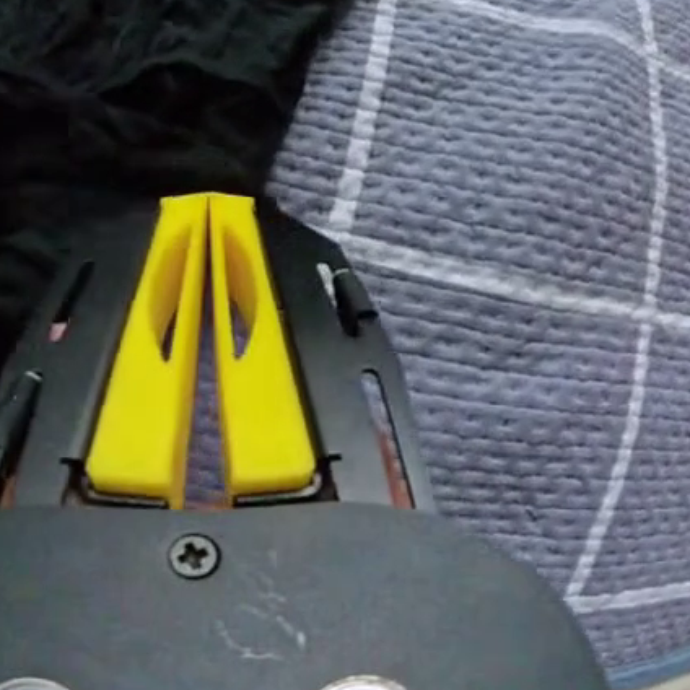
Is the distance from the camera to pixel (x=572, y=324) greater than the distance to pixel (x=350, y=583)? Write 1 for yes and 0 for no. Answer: 1
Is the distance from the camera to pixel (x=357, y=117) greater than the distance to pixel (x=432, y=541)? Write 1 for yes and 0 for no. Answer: 1
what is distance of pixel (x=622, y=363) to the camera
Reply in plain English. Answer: I'd estimate 0.194 meters.
